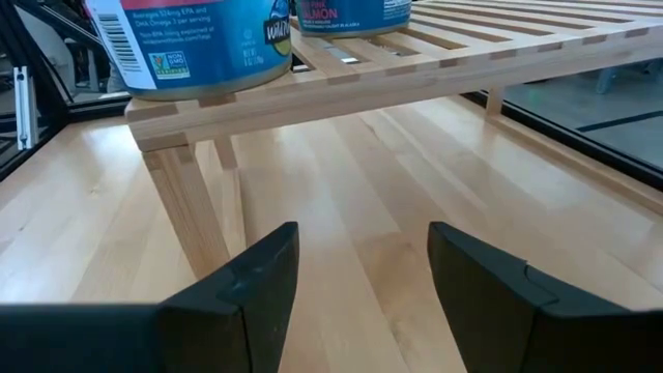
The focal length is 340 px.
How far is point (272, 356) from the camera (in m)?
0.08
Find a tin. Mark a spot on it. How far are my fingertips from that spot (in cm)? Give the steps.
Where the fingertips would meet: pixel (360, 244), depth ~ 10.9 cm
Tin: pixel (194, 48), depth ~ 14.2 cm
Forward = object depth - fingertip depth = 14.2 - 10.9 = 3.3 cm
Right of the fingertips ~ -6.7 cm
Down from the fingertips ~ -7.7 cm
Straight-line distance = sqrt(forward**2 + right**2 + down**2) = sqrt(3.3**2 + (-6.7)**2 + (-7.7)**2) = 10.7 cm
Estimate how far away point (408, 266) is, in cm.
26.4
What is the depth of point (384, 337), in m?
0.22
